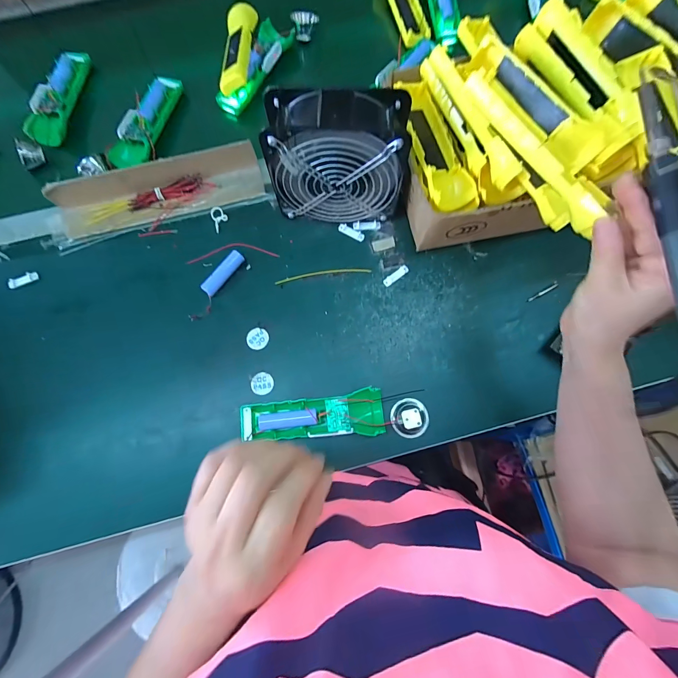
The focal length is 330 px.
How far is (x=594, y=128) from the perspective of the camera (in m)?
0.318

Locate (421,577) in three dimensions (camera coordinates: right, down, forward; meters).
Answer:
(0.051, 0.146, 0.204)

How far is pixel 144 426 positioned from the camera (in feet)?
1.283

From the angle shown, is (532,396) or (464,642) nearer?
(464,642)

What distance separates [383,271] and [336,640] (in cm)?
36.8

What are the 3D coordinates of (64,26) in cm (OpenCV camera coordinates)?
(-55.5, -63.1, 67.1)

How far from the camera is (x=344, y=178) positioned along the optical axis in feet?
1.221

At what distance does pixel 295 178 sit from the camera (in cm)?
37.6

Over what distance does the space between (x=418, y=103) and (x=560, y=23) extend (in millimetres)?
148

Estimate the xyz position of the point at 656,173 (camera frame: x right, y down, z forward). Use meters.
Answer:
(0.210, -0.109, 0.219)

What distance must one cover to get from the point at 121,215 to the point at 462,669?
579 millimetres

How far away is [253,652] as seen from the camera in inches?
7.03

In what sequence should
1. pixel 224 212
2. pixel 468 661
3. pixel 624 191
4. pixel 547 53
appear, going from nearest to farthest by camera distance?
pixel 468 661, pixel 624 191, pixel 547 53, pixel 224 212

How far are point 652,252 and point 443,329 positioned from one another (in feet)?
0.701

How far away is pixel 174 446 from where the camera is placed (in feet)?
1.260

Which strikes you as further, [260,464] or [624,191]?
[624,191]

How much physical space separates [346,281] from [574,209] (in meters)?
0.249

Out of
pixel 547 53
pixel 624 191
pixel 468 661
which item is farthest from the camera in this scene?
pixel 547 53

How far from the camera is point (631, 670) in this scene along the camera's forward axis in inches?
6.55

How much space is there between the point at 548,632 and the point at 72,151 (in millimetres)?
779

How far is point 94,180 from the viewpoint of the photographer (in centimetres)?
44.0

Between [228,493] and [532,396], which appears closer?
[228,493]

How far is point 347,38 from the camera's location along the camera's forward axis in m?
0.697
